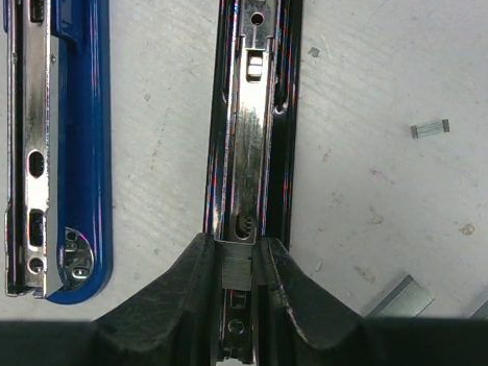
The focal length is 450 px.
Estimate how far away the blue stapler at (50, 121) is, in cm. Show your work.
True span ≈ 3.7 cm
Edge pixels: (8, 122), (108, 121)
Span in pixels = √((108 - 8)² + (122 - 121)²) = 100 px
Depth = focal length · true span / span in pixels = 450 · 3.7 / 100 = 16.6 cm
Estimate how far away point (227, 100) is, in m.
0.158
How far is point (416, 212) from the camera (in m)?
0.183
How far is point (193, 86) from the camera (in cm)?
18.3
